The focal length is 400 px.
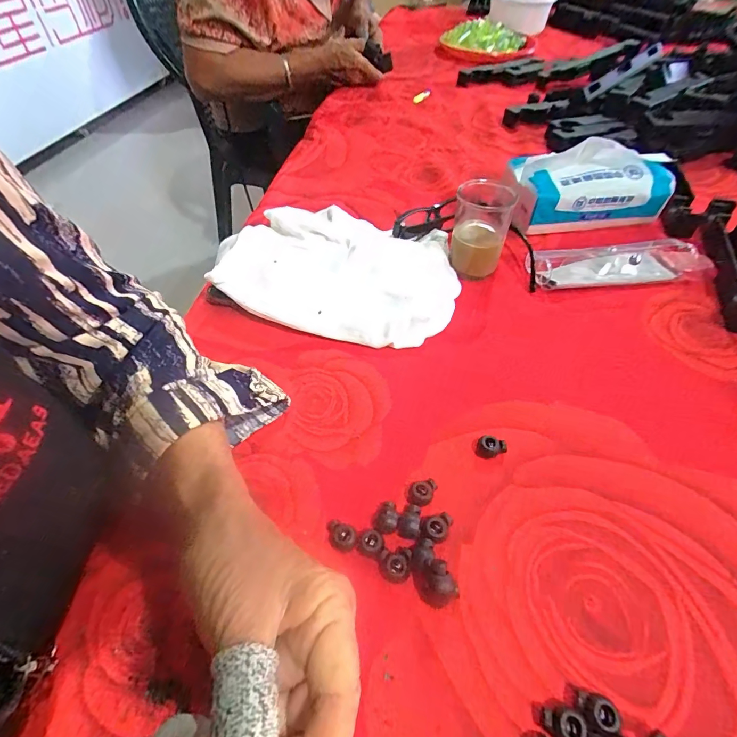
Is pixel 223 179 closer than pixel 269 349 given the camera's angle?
No

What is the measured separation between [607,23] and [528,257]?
0.89m

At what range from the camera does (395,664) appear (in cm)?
20.6

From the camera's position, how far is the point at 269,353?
0.34m

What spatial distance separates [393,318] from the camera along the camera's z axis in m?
0.34

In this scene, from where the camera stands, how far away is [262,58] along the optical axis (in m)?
0.71

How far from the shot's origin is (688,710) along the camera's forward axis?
0.19 metres

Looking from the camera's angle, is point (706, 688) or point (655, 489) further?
point (655, 489)

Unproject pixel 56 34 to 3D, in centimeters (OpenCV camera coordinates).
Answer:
(-117.0, -124.9, 149.5)

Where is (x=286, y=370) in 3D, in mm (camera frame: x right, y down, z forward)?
(-68, 2, 331)

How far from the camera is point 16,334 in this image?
22.4 cm

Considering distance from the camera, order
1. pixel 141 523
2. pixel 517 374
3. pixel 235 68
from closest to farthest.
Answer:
pixel 141 523, pixel 517 374, pixel 235 68

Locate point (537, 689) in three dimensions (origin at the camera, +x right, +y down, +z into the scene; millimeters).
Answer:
(84, 159, 198)

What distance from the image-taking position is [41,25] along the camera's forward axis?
4.727ft

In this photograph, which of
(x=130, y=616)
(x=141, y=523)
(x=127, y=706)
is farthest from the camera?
(x=141, y=523)

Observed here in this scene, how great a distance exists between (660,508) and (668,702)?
3.97 inches

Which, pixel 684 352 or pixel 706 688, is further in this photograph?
pixel 684 352

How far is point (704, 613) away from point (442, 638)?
0.466 ft

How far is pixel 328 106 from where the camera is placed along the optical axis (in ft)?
2.41

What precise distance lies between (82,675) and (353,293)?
297mm

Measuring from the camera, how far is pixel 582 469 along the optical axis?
0.27 metres

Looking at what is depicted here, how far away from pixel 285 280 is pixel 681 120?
1.855ft
